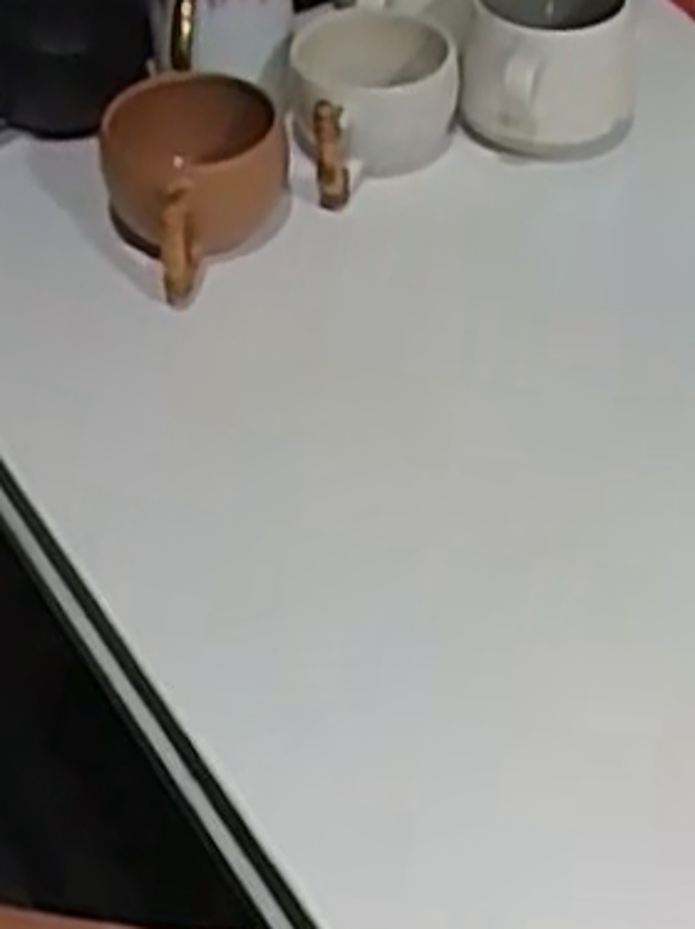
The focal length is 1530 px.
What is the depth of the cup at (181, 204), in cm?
70.1
